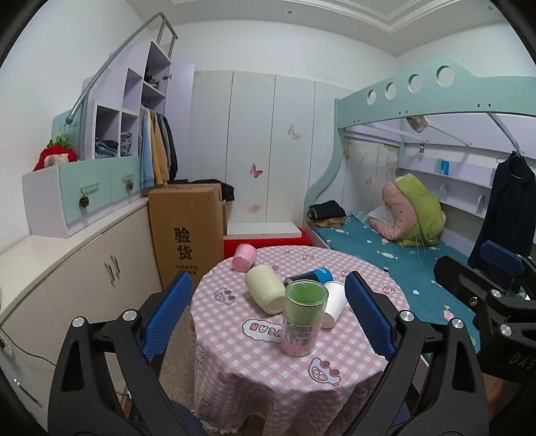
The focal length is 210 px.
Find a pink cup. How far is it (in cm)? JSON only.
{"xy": [244, 258], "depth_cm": 56.1}
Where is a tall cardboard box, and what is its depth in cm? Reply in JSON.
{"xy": [185, 214], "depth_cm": 112.6}
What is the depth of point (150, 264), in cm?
112.5
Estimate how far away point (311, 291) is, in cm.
30.4
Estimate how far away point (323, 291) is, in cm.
29.3
